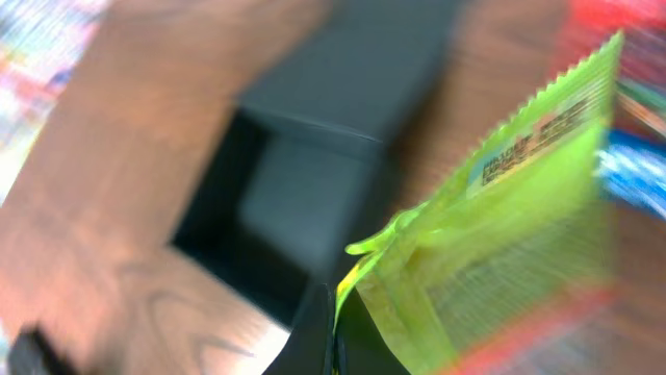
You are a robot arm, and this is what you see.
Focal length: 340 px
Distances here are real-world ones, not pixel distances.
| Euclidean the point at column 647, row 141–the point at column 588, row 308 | 135 mm |
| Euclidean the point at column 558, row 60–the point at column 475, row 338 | 272 mm |
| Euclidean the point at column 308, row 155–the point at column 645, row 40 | 333 mm |
